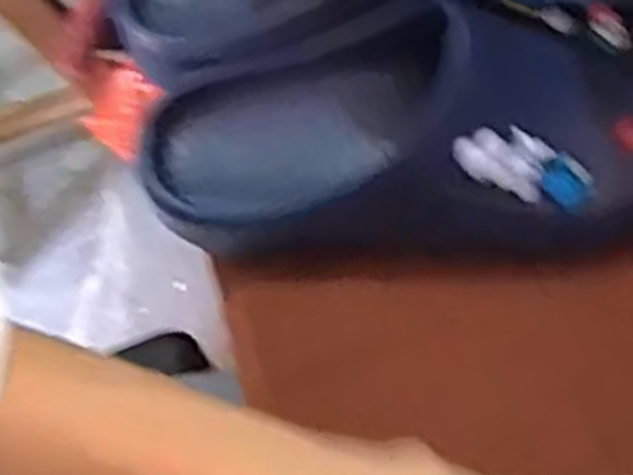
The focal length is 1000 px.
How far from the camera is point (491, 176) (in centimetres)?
41.6

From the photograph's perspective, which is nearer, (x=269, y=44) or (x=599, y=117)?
(x=599, y=117)

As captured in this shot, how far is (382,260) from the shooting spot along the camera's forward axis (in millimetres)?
467

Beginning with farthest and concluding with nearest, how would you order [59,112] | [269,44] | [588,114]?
1. [59,112]
2. [269,44]
3. [588,114]

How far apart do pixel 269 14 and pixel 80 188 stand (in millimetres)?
855

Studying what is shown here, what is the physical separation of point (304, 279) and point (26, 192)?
34.08 inches

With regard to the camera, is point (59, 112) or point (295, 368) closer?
point (295, 368)

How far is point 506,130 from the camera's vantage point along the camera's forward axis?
1.368 feet

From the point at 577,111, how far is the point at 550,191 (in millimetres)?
38

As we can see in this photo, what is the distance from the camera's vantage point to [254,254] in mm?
476

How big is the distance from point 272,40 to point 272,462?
0.22 metres

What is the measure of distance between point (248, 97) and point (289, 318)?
10.6 centimetres

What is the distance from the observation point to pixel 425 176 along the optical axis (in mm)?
423

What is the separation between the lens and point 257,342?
487mm

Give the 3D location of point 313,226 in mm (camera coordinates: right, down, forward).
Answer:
(-1, -5, 448)

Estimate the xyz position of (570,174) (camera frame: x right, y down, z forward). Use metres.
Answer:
(0.109, -0.026, 0.419)

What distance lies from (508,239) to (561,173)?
0.05 m

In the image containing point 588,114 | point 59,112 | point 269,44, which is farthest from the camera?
point 59,112

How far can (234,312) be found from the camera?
0.49m

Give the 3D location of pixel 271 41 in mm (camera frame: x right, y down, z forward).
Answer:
(-21, -91, 466)

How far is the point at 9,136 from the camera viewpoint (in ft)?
3.64

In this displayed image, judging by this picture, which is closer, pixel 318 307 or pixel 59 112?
pixel 318 307

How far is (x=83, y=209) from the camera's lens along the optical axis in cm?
124.2
